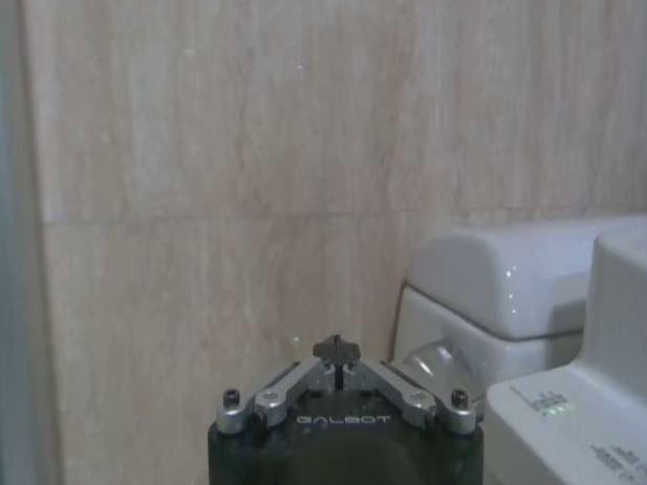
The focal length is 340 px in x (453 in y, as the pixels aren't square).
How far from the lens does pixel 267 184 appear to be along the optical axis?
37.2 cm

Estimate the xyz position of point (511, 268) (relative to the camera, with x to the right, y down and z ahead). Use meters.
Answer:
(0.156, 0.016, 0.283)

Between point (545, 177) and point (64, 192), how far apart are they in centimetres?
62.1

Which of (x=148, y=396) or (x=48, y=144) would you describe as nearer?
(x=48, y=144)

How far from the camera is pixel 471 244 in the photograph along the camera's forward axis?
1.039ft

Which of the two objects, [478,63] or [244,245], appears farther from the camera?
[478,63]

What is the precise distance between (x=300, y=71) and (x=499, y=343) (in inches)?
11.13

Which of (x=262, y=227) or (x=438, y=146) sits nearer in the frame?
(x=262, y=227)

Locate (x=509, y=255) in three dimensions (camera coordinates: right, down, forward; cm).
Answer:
(15.8, 0.8, 29.0)

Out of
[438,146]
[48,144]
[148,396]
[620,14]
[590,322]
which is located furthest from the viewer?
[620,14]

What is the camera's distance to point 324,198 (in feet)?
1.298

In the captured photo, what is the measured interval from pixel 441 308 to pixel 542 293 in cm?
8.9

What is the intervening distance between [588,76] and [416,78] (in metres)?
0.330

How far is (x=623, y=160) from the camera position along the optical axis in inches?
23.23

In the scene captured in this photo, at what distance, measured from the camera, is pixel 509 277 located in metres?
0.281

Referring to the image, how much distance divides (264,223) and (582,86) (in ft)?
1.749

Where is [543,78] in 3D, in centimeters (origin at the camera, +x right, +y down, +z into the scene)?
(32.9, -18.5, 50.8)

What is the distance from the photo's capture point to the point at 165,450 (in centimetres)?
34.5

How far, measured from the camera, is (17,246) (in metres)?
0.282

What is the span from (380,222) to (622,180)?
48.6cm

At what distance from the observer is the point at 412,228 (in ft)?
1.452

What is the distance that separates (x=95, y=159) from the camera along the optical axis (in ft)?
1.033

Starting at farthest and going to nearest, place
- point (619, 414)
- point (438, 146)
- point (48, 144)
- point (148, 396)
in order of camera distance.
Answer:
point (438, 146), point (148, 396), point (48, 144), point (619, 414)
